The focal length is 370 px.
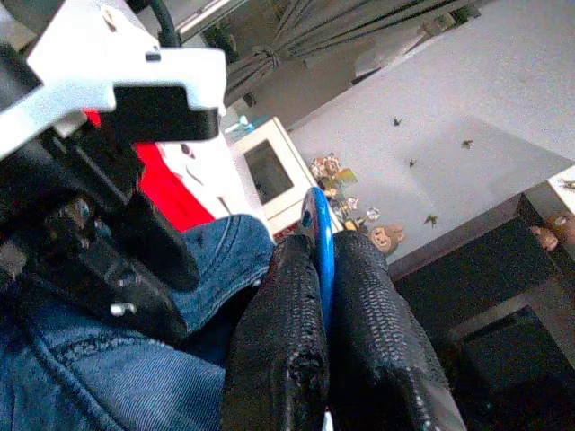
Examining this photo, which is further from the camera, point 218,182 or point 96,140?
point 218,182

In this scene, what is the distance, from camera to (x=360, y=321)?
61 mm

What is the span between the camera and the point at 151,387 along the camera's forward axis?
0.12 meters

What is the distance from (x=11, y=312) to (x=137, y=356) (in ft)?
0.19

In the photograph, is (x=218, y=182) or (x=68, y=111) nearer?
(x=68, y=111)

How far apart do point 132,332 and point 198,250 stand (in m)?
0.10

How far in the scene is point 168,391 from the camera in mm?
123

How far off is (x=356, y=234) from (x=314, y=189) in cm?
1.7

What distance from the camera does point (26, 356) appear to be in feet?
0.45

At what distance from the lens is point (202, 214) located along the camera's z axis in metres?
0.57

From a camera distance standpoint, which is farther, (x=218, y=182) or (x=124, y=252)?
(x=218, y=182)

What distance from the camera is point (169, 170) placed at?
21.22 inches

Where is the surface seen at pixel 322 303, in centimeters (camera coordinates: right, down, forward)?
(0.7, 1.8, 7.0)

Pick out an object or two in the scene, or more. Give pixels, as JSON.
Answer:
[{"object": "blue hanger", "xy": [317, 224]}]

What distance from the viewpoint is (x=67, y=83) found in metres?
0.10

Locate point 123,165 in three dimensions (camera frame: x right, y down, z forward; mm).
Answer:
(-62, -17, 136)

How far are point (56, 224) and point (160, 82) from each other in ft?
0.19

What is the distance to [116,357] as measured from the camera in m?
0.13
